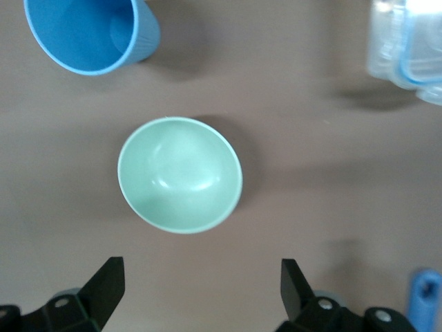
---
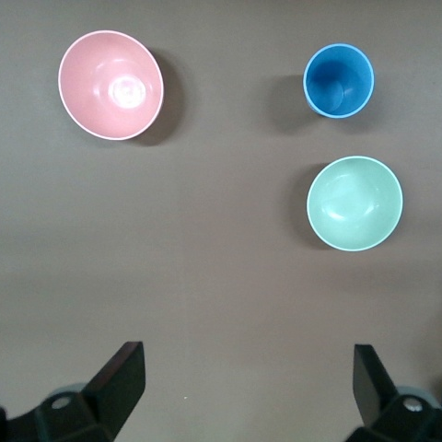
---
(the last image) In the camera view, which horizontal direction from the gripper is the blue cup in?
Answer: right
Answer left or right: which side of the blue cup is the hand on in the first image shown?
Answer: right
